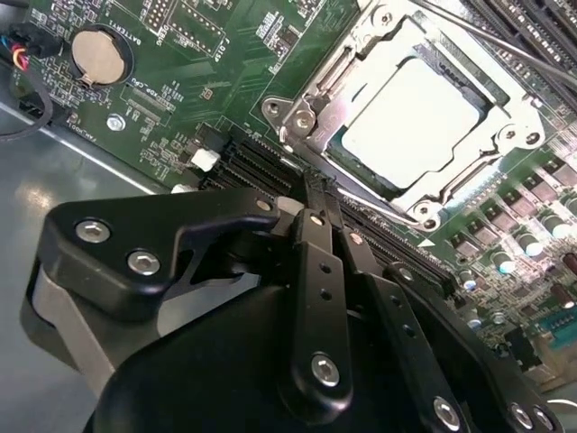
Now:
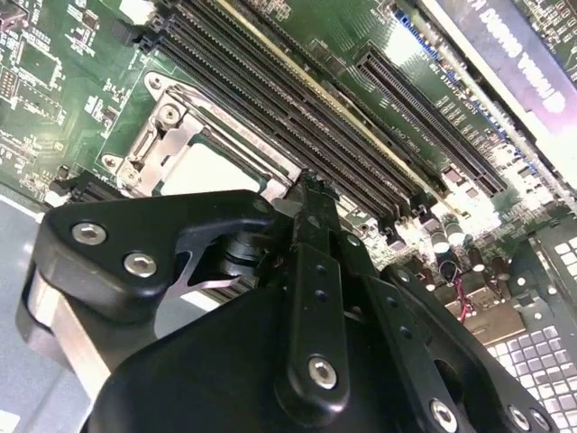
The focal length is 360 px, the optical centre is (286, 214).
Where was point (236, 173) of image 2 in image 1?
[453, 101]
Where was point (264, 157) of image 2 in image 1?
[486, 77]
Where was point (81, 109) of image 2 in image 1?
[251, 34]
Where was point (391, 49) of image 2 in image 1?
out of view
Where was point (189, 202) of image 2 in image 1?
on the gripper
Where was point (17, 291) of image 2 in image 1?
hidden
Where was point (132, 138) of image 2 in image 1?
[309, 69]
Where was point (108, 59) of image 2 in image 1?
out of view
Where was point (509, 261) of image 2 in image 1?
out of view
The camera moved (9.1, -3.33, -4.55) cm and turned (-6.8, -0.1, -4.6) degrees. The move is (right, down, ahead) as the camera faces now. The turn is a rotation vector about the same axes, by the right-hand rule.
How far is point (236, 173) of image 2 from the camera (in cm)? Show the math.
Same point in image 1: (453, 101)
Lens distortion: small
Without the rotation = (453, 101) rotated by (6.8, 0.1, 4.6) degrees = (472, 67)
Shift in x = 472 - 236 = 236 px
Pixels from centre = 472 - 286 = 186 px
Depth = (focal length * move right - pixels from centre * move ahead) / shift = (360 * 9.1 - 186 * (-4.55)) / 236 = (3276 - (-846.3)) / 236 = 4122.3 / 236 = 17.5 cm
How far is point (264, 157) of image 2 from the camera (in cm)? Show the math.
Same point in image 1: (486, 77)
Lens distortion: small
Without the rotation = (486, 77) rotated by (6.8, 0.1, 4.6) degrees = (510, 43)
Shift in x = 510 - 264 = 246 px
Pixels from centre = 510 - 286 = 224 px
Depth = (focal length * move right - pixels from centre * move ahead) / shift = (360 * 9.1 - 224 * (-4.55)) / 246 = (3276 - (-1019.2)) / 246 = 4295.2 / 246 = 17.5 cm
